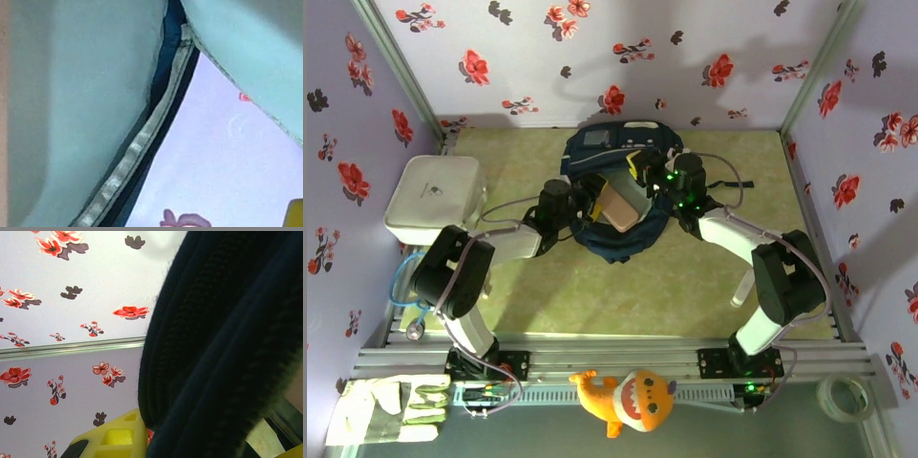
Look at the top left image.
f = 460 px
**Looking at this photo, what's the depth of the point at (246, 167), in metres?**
0.732 m.

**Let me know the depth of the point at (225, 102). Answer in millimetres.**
761 mm.

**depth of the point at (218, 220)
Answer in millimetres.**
717 mm.

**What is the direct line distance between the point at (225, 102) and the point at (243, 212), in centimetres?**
16.6 cm.

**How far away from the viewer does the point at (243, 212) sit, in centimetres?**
71.7 cm.

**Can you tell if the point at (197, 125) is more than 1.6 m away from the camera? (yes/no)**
No.

